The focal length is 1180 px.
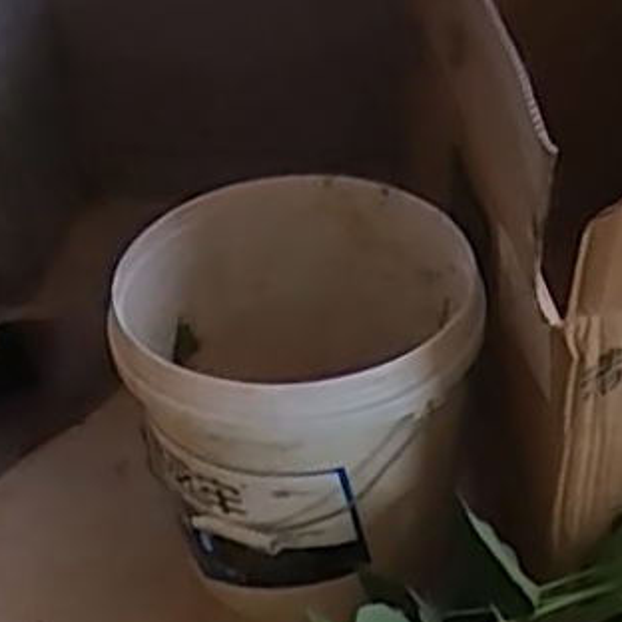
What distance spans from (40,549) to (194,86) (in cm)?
49.2

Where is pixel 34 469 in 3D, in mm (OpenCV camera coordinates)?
(-245, 141, 1043)

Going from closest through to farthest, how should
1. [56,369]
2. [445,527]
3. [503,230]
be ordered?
[503,230], [445,527], [56,369]

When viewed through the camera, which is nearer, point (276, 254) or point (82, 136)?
point (276, 254)

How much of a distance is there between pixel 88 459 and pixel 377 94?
47.9 cm

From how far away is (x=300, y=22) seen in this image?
1185 millimetres

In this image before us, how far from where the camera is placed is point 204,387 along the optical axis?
751mm

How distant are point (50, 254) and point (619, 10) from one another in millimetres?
607

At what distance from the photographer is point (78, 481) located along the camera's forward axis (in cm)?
101.4

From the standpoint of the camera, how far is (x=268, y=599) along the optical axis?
88.2 centimetres

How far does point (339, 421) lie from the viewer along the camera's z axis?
749 millimetres

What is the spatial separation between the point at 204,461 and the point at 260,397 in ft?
0.296

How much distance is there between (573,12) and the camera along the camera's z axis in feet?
3.330

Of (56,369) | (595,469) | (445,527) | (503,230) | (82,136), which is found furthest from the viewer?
(82,136)

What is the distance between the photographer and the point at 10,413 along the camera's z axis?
3.307ft

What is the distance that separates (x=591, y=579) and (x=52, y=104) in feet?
2.296

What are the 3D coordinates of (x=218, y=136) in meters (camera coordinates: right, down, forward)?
(-0.096, -0.180, 1.237)

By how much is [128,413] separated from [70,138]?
297 millimetres

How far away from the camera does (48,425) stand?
1.034 m

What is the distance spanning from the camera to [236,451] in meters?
0.779

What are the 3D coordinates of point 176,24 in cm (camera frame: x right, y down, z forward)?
(-13.1, -27.7, 116.4)

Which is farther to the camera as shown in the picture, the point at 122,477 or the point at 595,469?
the point at 122,477

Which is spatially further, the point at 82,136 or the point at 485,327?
the point at 82,136
